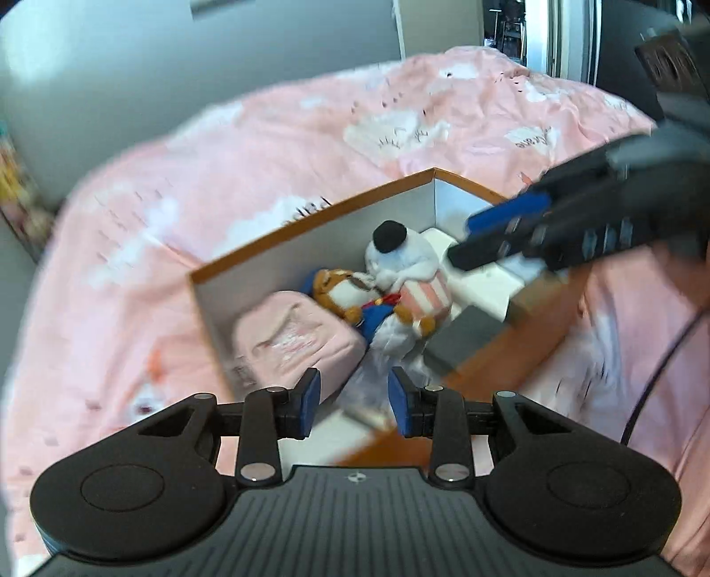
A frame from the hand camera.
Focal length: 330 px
How far into the scene is the spot at x=493, y=29, counting from the camera? In centimetres, please.
Answer:
around 285.5 cm
Report the depth value at the spot at x=266, y=120. In centimetres, please.
Answer:
around 52.2 cm
Is the spot at x=528, y=341 less than 40 cm away from where the picture was taken?
Answer:
yes
What's the range from the camera to the spot at x=105, y=245? In centimetres, please.
Answer:
around 52.1 cm
